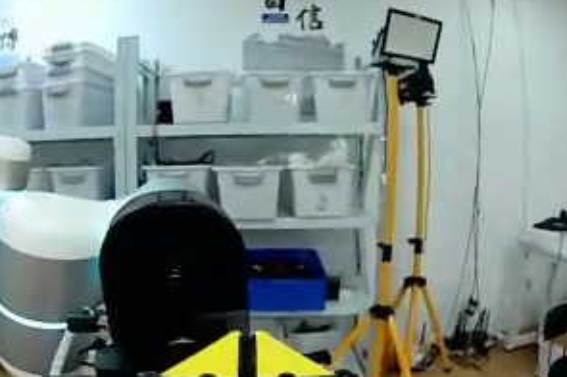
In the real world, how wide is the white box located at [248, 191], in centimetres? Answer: 24.4 cm, roughly.
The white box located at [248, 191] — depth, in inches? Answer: 67.5 in or so.
